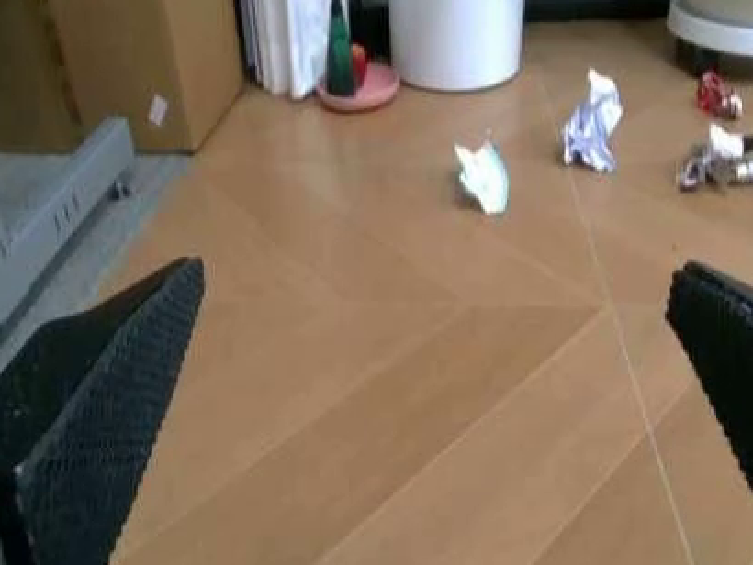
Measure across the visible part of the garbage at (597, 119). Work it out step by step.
Actual size ≈ 9.8 cm
Opposite edges: (569, 117), (618, 122)
Size in the image = √((618 − 569)² + (122 − 117)²) = 49 px
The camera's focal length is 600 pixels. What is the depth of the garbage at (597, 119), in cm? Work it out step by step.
Depth = focal length × actual size / size in the image = 600 × 9.8 / 49 = 120.0 cm
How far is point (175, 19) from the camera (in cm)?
114.8
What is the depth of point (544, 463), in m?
0.643
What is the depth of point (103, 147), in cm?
105.6
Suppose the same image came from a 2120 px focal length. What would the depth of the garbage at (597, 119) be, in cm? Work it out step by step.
Depth = focal length × actual size / size in the image = 2120 × 9.8 / 49 = 424.0 cm
